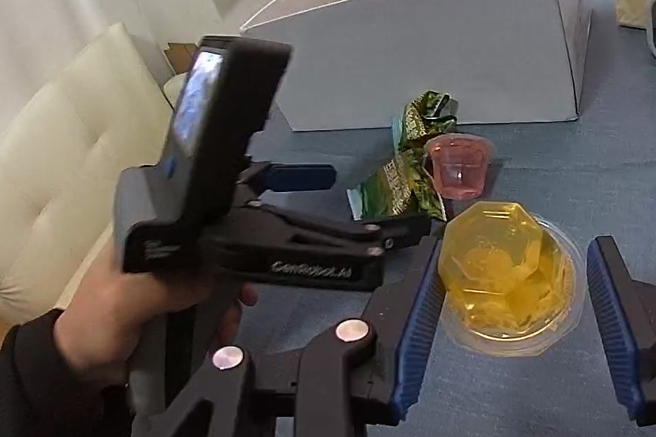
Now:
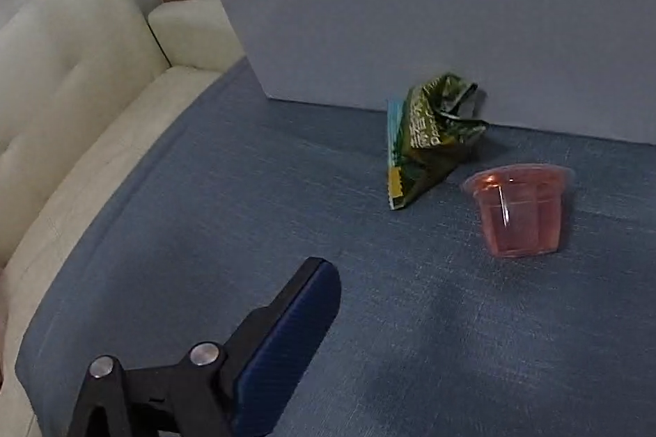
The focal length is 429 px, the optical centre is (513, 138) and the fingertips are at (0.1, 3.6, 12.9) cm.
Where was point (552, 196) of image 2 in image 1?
[473, 156]
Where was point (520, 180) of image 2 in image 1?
[446, 146]
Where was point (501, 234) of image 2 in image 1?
[439, 185]
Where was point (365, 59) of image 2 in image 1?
[369, 91]
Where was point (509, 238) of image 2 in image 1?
[443, 187]
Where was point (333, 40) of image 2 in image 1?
[342, 80]
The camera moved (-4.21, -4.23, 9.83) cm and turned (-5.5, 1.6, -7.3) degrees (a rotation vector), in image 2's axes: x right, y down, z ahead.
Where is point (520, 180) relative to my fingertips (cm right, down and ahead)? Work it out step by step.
Same point in image 1: (446, 146)
Lens distortion: small
Corrected for the turn = (446, 146) rotated by (5.5, -1.6, 7.3) degrees = (436, 95)
Disparity in y = 95 - 180 = -85 px
Pixels from centre = 95 - 138 = -43 px
Depth = (focal length × move down - pixels from centre × move ahead) / disparity = (429 × (-4.23) - (-43) × 9.83) / (-85) = (-1814.67 - (-422.69)) / (-85) = -1391.98 / (-85) = 16.4 cm
Right of the camera = (x - centre x) × depth / focal length = (520 - 513) × 16.4 / 429 = 0.3 cm
Down from the camera = (y - centre y) × depth / focal length = (180 - 138) × 16.4 / 429 = 1.6 cm
Offset = (right, down, depth) - fingertips = (0.3, 1.6, 16.4) - (0.1, 3.6, 12.9) = (0.2, -2.0, 3.5) cm
Would closing now pinch that exact spot? no
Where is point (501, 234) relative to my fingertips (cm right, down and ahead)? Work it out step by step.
Same point in image 1: (439, 185)
Lens distortion: small
Corrected for the turn = (439, 185) rotated by (5.5, -1.6, 7.3) degrees = (424, 133)
Disparity in y = 133 - 234 = -101 px
Pixels from centre = 133 - 138 = -5 px
Depth = (focal length × move down - pixels from centre × move ahead) / disparity = (429 × (-4.23) - (-5) × 9.83) / (-101) = (-1814.67 - (-49.15)) / (-101) = -1765.52 / (-101) = 17.5 cm
Right of the camera = (x - centre x) × depth / focal length = (501 - 513) × 17.5 / 429 = -0.5 cm
Down from the camera = (y - centre y) × depth / focal length = (234 - 138) × 17.5 / 429 = 3.9 cm
Offset = (right, down, depth) - fingertips = (-0.5, 3.9, 17.5) - (0.1, 3.6, 12.9) = (-0.6, 0.3, 4.6) cm
Would closing now pinch that exact spot? no
